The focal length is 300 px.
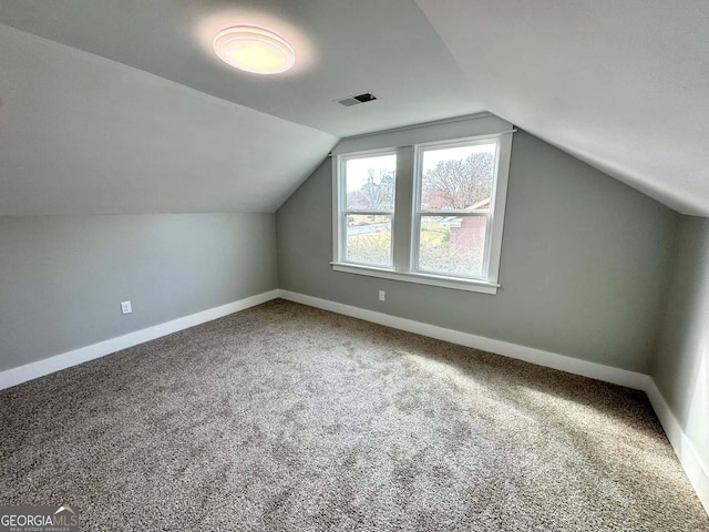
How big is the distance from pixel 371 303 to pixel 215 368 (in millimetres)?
1803

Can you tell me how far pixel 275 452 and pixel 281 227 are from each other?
10.2 feet

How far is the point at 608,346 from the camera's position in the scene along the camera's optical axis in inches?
92.0

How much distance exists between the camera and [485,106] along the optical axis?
93.0 inches

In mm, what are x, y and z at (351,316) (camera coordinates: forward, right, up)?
(3770, -35, -640)

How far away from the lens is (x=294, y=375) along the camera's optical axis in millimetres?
2438

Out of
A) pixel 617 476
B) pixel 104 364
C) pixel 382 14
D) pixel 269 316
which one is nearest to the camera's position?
pixel 382 14

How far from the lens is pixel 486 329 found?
285 centimetres

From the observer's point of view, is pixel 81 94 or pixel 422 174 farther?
pixel 422 174

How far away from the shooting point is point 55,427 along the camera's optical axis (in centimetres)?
184

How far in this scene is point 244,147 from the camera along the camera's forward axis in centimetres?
277

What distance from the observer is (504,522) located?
1.30m

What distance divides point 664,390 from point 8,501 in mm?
3711

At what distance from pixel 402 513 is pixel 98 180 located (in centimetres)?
301

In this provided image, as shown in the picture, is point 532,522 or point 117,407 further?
point 117,407

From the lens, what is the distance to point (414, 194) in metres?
3.07

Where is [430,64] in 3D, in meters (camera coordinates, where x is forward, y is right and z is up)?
(1.69, 0.43, 1.15)

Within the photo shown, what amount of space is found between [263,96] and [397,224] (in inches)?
68.4

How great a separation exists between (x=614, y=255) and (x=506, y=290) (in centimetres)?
80

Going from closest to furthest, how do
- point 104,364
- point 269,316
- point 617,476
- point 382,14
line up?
1. point 382,14
2. point 617,476
3. point 104,364
4. point 269,316

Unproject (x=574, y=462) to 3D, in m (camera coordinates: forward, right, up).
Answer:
(1.60, 1.19, -1.06)

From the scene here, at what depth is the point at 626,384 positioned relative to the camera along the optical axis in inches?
90.7
